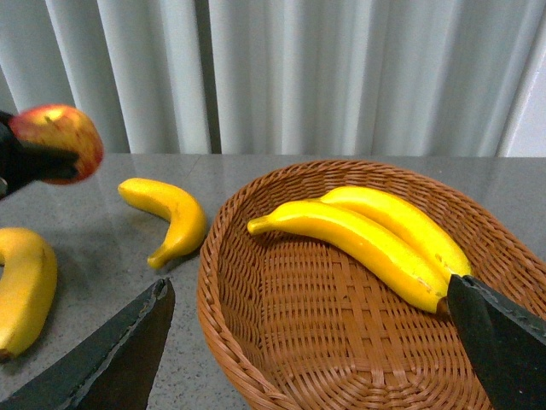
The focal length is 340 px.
Operator: Swinging the camera right or left would put the yellow banana seen at [398, 215] closer to the centre of view. Which is it?
Robot: right
Operator: Should a planner that only sees the left half of the picture be able to grasp the yellow banana seen at [398, 215]?
Robot: no
